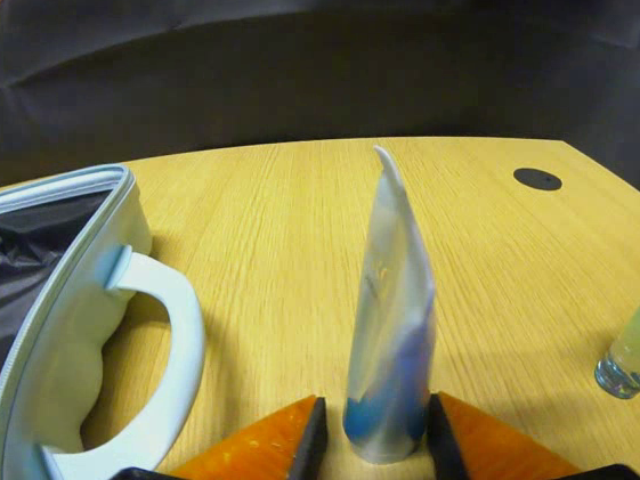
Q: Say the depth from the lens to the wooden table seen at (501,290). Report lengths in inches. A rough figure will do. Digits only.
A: 8
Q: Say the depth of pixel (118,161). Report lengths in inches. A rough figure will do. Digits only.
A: 17
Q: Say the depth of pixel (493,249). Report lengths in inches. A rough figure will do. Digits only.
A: 9
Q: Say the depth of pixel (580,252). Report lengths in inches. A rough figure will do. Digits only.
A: 9
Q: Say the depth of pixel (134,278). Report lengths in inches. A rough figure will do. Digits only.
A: 7
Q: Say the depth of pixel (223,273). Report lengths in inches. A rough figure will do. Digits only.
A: 10
